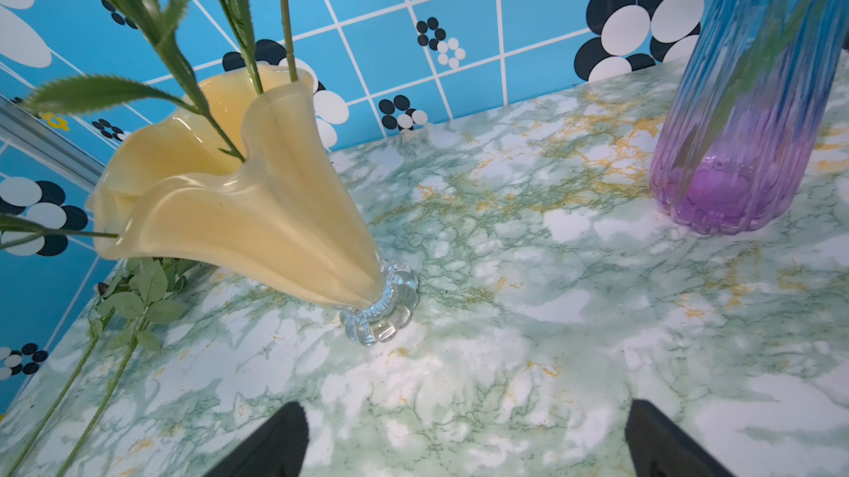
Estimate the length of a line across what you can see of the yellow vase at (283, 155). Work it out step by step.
True size ≈ 12.4 cm
Edges: (244, 275), (309, 79)
Apparent size = sqrt((309 - 244)^2 + (275 - 79)^2) = 206 px
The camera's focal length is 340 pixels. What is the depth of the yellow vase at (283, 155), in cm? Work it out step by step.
Distance from the camera = focal length * true size / apparent size = 340 * 12.4 / 206 = 20.5 cm
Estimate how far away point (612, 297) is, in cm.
29.7
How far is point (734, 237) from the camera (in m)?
0.298
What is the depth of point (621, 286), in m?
0.300
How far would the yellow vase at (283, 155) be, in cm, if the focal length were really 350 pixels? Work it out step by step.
Distance from the camera = focal length * true size / apparent size = 350 * 12.4 / 206 = 21.1 cm
